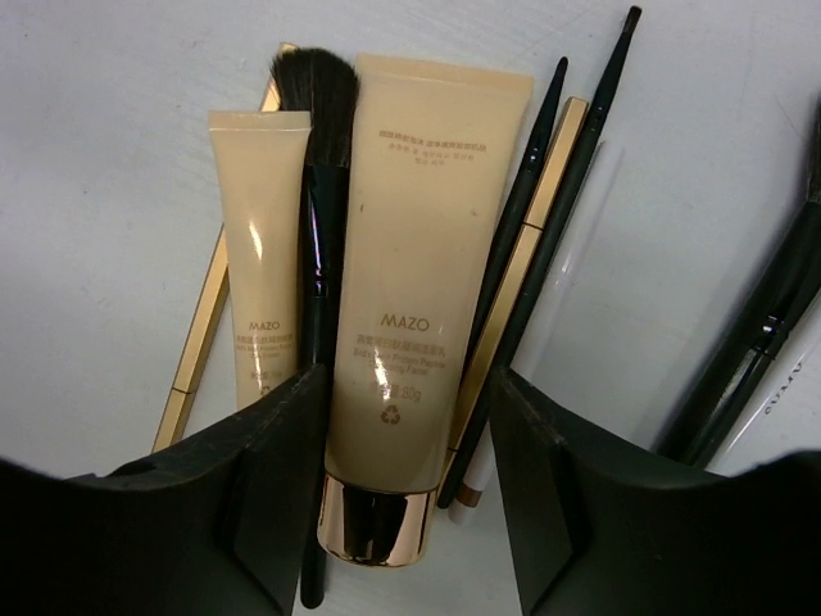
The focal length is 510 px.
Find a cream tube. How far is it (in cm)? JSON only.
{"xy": [438, 125], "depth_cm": 14.0}
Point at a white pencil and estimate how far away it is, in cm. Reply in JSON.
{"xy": [580, 231], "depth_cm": 15.6}
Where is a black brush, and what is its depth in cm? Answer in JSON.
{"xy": [314, 80], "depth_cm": 14.5}
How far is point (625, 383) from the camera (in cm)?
15.9
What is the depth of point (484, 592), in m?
0.17
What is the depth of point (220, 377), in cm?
16.5
